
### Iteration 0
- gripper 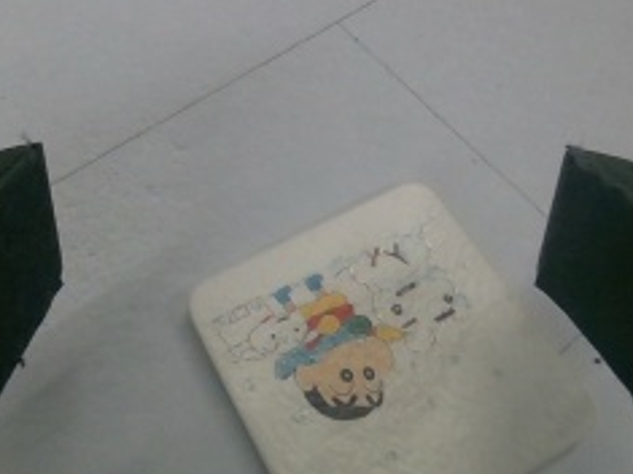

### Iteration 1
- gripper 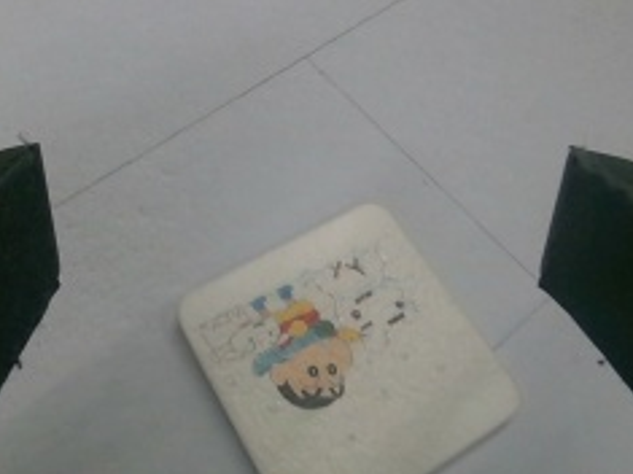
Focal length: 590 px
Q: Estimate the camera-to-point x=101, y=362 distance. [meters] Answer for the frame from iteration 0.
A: about 0.11 metres
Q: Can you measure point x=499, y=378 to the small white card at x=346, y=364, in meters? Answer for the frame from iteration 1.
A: about 0.03 metres
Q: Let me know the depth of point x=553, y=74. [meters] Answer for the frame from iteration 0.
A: about 0.15 metres
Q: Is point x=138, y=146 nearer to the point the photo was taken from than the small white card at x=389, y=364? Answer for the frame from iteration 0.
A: no
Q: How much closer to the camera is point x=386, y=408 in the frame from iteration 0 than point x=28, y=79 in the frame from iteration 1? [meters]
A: 0.05 metres
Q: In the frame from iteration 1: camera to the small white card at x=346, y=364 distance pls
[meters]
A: about 0.13 metres
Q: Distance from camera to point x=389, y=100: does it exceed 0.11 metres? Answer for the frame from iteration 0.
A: yes
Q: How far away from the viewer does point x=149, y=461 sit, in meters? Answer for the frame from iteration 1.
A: about 0.12 metres
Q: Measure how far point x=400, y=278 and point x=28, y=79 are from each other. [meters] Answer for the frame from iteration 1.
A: about 0.12 metres
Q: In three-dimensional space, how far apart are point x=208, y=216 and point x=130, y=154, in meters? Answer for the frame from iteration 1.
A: about 0.03 metres
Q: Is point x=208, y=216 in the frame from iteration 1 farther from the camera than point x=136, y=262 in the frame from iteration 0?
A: yes
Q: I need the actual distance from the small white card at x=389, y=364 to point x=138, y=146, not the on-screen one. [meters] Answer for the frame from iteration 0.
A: about 0.07 metres
